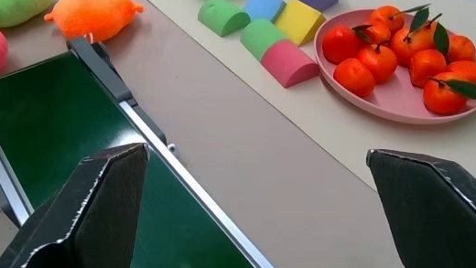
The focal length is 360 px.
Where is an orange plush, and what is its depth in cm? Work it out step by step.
Position in the image: (95, 12)
Edge pixels: (45, 17), (135, 15)
Size in pixels = √((135 − 45)² + (17 − 15)²) = 90 px
Real size ≈ 10.2 cm
Depth = focal length × real size ÷ size in pixels = 360 × 10.2 ÷ 90 = 40.8 cm
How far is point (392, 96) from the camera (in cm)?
37.1
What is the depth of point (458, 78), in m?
0.348
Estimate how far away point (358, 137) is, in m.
0.347
